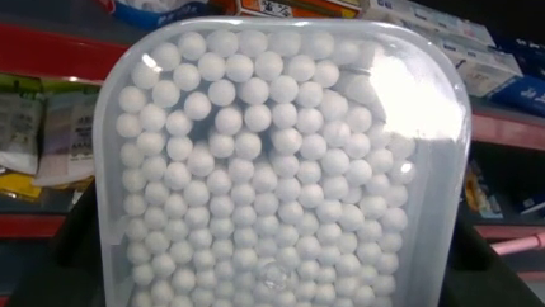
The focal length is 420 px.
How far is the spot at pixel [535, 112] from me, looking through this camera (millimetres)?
Approximately 663mm.
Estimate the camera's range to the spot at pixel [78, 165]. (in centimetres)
Estimated at 64.7cm.
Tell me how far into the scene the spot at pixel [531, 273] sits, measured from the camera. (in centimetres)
The camera is 171.7cm from the spot at pixel [531, 273].
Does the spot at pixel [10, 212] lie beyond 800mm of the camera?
no
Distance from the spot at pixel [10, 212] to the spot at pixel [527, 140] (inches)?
Estimated: 31.9in.
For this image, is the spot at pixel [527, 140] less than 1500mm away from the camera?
yes
